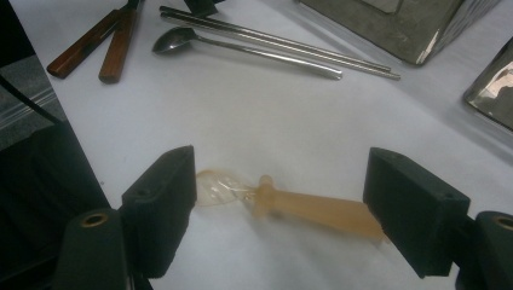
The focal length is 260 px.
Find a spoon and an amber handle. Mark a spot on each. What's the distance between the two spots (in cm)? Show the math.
Spoon: at (178, 36), depth ≈ 24.4 cm
Amber handle: at (59, 69), depth ≈ 24.1 cm
Offset across the image ≈ 11.3 cm
Depth offset = 24.4 − 24.1 = 0.3 cm
Distance = √(offset across the image² + depth offset²) = √(11.3² + 0.3²) = 11.3 cm
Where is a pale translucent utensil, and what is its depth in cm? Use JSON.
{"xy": [344, 214], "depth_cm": 14.8}
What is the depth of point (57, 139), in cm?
28.9
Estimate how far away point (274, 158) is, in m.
0.184
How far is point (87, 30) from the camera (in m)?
0.278
